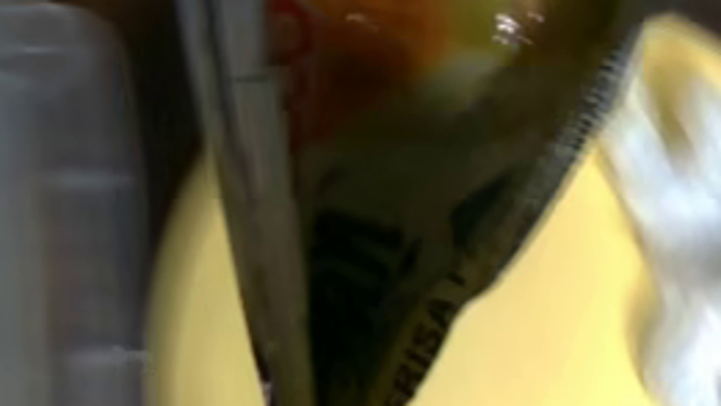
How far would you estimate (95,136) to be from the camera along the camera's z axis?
226 millimetres

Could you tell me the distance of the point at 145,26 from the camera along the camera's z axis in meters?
0.233

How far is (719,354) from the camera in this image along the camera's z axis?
0.218m

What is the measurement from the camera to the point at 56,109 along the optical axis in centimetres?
22.5

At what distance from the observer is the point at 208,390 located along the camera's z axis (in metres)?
0.212

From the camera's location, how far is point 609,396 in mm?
237

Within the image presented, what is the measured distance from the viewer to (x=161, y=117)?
0.230 m

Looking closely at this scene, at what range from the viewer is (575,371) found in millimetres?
236
